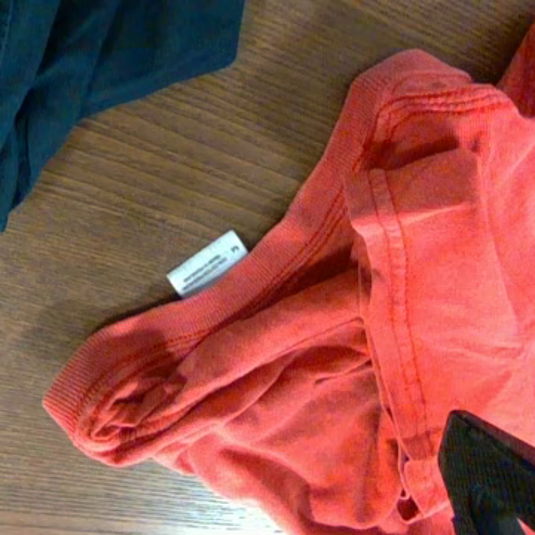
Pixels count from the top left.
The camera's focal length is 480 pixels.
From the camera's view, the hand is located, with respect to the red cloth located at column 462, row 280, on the left.
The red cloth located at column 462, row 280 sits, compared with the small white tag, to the right in the photo.
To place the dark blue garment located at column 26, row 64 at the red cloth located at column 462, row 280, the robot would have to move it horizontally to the right in the image.
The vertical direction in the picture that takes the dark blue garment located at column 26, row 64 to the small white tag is down.
